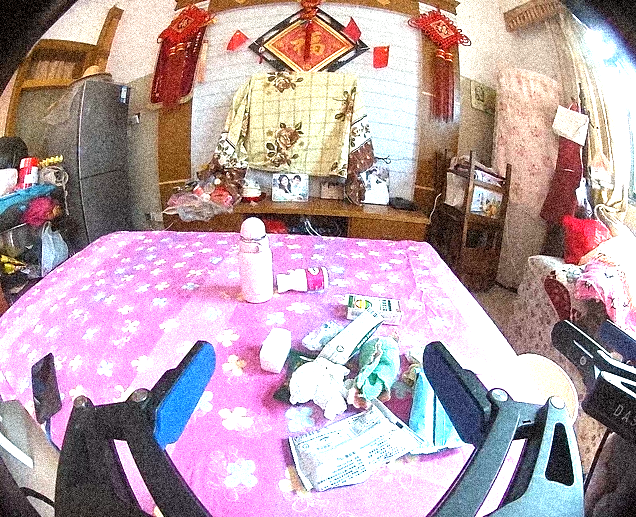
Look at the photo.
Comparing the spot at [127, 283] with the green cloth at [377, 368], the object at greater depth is the spot at [127, 283].
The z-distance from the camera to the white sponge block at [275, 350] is 32.6 centimeters.
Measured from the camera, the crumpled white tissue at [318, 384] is 28.6 centimeters away.
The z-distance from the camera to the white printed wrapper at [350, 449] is 20.6 centimeters.
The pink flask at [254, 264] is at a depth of 45.0 centimeters.
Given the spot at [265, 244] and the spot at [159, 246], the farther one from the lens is the spot at [159, 246].
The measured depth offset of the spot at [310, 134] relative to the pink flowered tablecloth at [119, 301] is 101.4 centimeters.
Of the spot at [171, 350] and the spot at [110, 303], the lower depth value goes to the spot at [171, 350].
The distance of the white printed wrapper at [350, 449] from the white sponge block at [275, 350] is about 17.1 centimeters.
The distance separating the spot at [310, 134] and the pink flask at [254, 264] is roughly 135.9 centimeters.
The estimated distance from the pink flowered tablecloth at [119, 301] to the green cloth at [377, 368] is 57.5 centimeters.
